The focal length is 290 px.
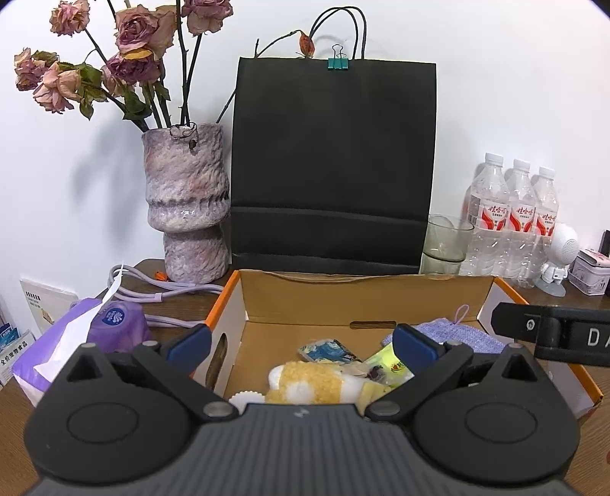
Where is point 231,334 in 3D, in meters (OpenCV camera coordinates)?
(-0.074, 0.080, 0.281)

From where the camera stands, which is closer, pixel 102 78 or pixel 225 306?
pixel 225 306

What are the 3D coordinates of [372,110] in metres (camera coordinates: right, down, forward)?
(0.085, -0.178, 0.308)

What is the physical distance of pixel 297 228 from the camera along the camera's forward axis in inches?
14.65

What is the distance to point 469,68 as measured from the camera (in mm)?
343

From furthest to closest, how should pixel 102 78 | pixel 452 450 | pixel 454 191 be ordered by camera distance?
pixel 454 191 → pixel 102 78 → pixel 452 450

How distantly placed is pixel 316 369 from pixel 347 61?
348 millimetres

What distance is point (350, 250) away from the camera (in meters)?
0.37

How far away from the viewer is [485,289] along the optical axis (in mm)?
320

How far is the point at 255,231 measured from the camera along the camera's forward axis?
1.234ft

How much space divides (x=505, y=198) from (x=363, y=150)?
265 mm

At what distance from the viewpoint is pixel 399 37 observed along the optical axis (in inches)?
13.50

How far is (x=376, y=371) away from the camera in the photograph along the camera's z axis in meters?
0.23

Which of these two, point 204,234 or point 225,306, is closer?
point 225,306

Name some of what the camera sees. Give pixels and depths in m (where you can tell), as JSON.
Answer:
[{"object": "small blue printed packet", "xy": [328, 351], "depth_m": 0.283}, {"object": "coiled lilac cable", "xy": [153, 297]}, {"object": "purple soft tissue pack", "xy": [76, 343]}, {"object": "black paper carrier bag", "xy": [332, 164], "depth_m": 0.339}, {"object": "yellow-and-white fuzzy plush toy", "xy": [309, 384], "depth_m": 0.187}, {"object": "yellow-green foil sachet", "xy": [389, 366], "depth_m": 0.241}]

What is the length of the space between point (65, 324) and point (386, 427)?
0.29 meters

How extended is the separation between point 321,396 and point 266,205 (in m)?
0.25

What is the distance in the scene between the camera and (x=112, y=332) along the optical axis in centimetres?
20.7
